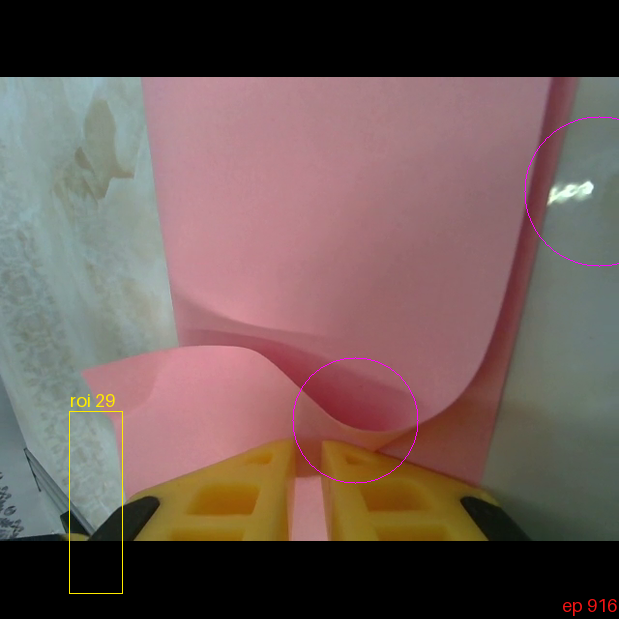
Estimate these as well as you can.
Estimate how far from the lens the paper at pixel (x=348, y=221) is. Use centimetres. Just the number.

7

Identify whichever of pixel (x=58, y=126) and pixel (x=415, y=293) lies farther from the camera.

pixel (x=58, y=126)

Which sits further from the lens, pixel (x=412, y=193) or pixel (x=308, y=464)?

pixel (x=308, y=464)

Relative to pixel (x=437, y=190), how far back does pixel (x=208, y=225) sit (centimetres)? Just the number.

4

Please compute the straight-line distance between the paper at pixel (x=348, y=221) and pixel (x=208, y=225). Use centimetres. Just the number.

4

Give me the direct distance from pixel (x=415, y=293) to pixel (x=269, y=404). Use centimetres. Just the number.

5

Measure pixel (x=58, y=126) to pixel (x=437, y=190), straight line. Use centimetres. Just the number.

15

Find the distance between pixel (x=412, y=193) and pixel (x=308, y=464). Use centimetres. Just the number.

7

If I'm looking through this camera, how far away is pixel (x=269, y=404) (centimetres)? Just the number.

10

